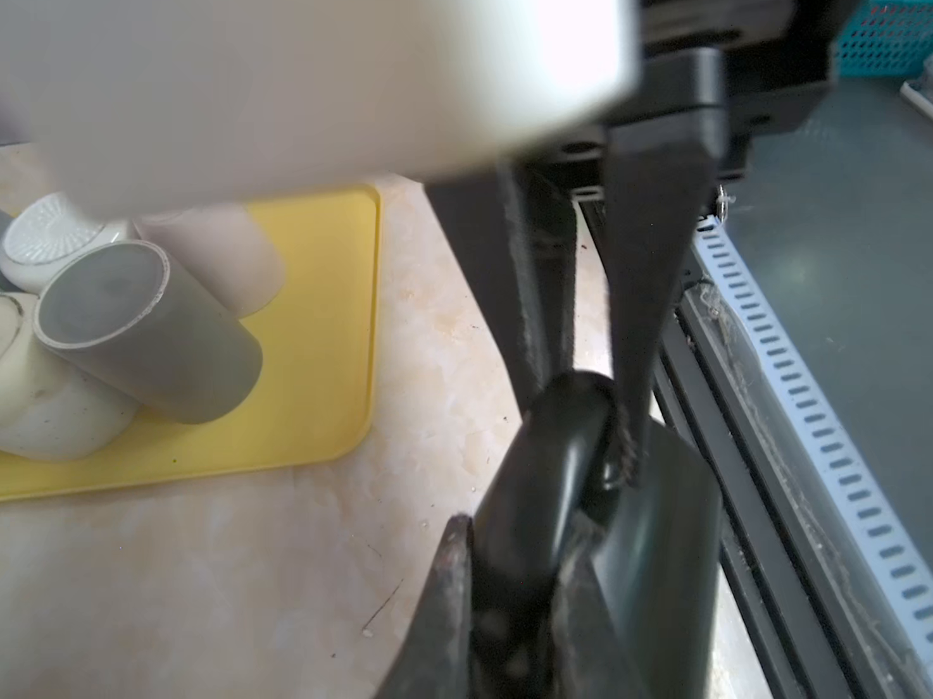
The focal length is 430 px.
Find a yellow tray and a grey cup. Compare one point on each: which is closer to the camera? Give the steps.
Yellow tray: pixel (300, 420), depth ≈ 33.0 cm
Grey cup: pixel (126, 317), depth ≈ 24.6 cm
Depths: 24.6 < 33.0
Closer to the camera: grey cup
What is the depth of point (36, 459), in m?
0.305
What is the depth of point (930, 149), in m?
0.491
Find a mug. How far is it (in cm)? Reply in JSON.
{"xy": [4, 407], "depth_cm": 25.7}
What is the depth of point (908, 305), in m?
0.386
